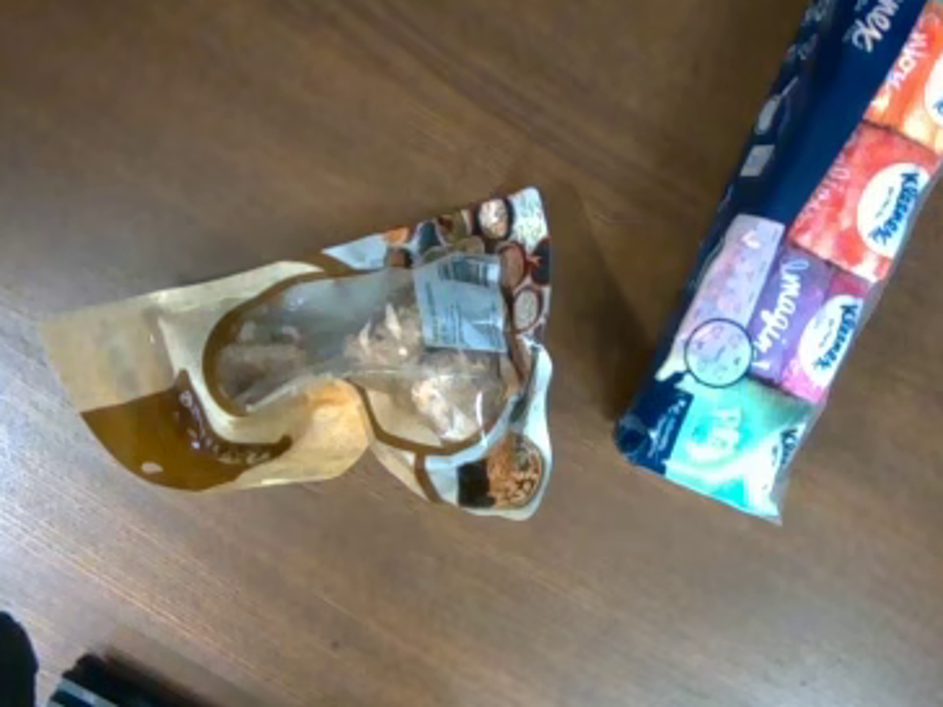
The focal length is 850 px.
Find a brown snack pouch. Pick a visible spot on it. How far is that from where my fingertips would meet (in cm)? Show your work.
Where the fingertips would meet: at (526, 660), depth ~ 9.5 cm
Brown snack pouch: at (356, 348), depth ~ 35.8 cm
Forward = object depth - fingertip depth = 35.8 - 9.5 = 26.3 cm
Right of the fingertips ~ -7.5 cm
Down from the fingertips ~ -4.0 cm
Distance = sqrt(forward**2 + right**2 + down**2) = sqrt(26.3**2 + (-7.5)**2 + (-4.0)**2) = 27.6 cm
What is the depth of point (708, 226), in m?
0.383
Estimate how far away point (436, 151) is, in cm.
37.9
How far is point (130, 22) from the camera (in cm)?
37.3
